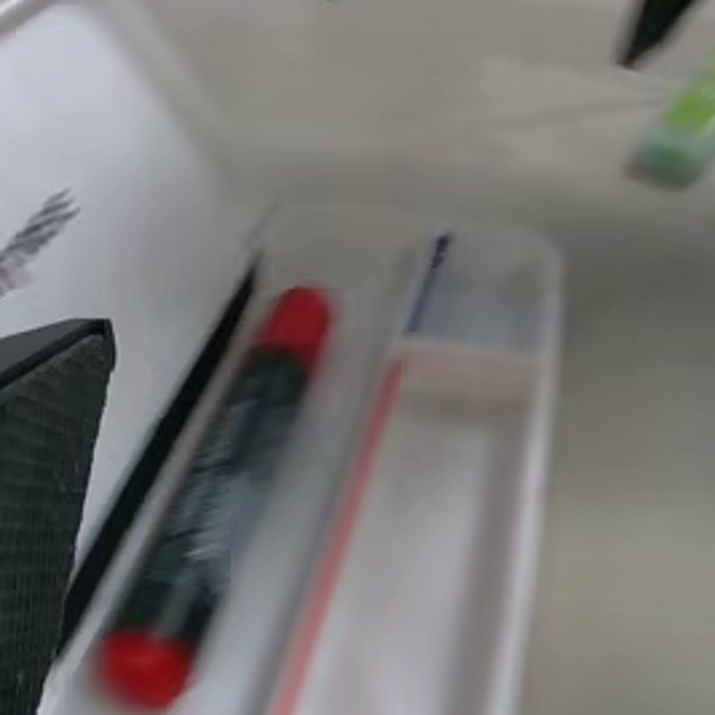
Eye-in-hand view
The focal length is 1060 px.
Find the true width of the red marker. 18 millimetres
